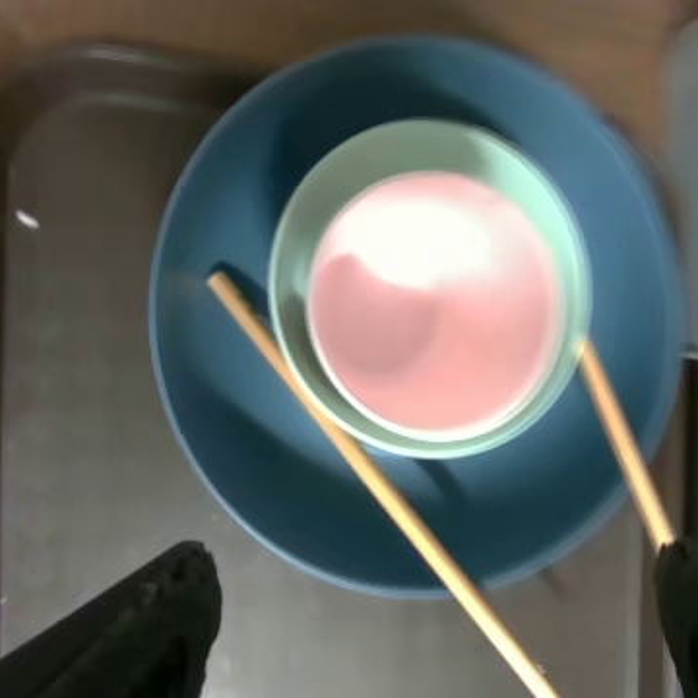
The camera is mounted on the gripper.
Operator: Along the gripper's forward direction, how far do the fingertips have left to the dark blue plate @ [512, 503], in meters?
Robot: 0.134
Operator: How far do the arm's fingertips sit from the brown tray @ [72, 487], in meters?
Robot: 0.191
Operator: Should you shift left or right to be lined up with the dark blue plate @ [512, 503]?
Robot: right
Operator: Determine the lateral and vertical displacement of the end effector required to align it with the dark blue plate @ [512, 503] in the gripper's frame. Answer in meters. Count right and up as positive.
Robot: 0.033, -0.098
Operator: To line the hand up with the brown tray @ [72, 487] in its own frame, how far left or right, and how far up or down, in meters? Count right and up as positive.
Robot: -0.133, -0.075
